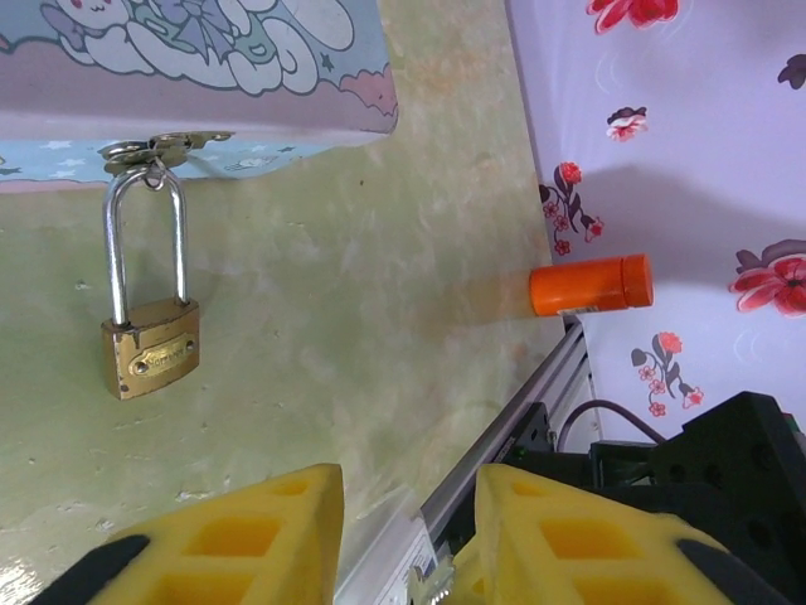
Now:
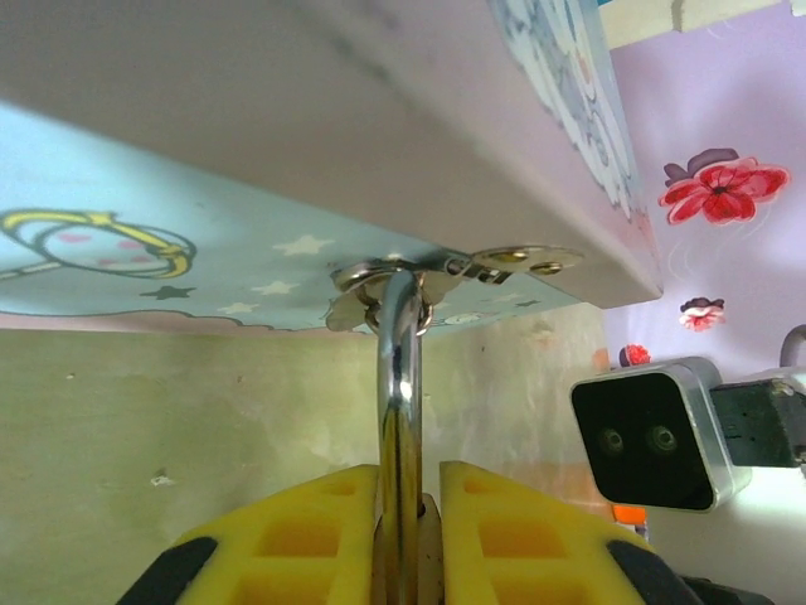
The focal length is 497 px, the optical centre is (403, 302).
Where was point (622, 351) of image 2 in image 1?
[556, 169]
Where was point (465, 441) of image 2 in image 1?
[345, 257]
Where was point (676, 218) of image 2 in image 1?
[603, 26]
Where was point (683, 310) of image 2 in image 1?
[609, 122]
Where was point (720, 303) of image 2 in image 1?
[643, 111]
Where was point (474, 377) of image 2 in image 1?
[352, 207]
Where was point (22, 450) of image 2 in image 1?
out of view
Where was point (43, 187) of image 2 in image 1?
out of view
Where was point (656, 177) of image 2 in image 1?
out of view
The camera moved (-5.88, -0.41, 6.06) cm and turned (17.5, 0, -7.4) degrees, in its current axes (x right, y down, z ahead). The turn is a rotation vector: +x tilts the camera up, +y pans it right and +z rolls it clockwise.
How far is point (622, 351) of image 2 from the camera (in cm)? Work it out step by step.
In image 1: (556, 169)
Lens distortion: small
Without the rotation = (556, 169) rotated by (-17.5, 0, 7.4) degrees = (558, 344)
Shift in x = 558 − 622 = -64 px
Pixels from centre = 558 − 403 = 155 px
Depth = (focal length × move right − pixels from centre × move ahead) / shift = (497 × (-5.88) − 155 × 6.06) / (-64) = (-2922.36 − 939.3) / (-64) = -3861.66 / (-64) = 60.3 cm
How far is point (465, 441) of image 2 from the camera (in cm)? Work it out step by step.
In image 1: (345, 257)
Lens distortion: small
Without the rotation = (345, 257) rotated by (-17.5, 0, 7.4) degrees = (340, 403)
Shift in x = 340 − 465 = -125 px
Pixels from centre = 340 − 403 = -63 px
Depth = (focal length × move right − pixels from centre × move ahead) / shift = (497 × (-5.88) − (-63) × 6.06) / (-125) = (-2922.36 − (-381.78)) / (-125) = -2540.58 / (-125) = 20.3 cm
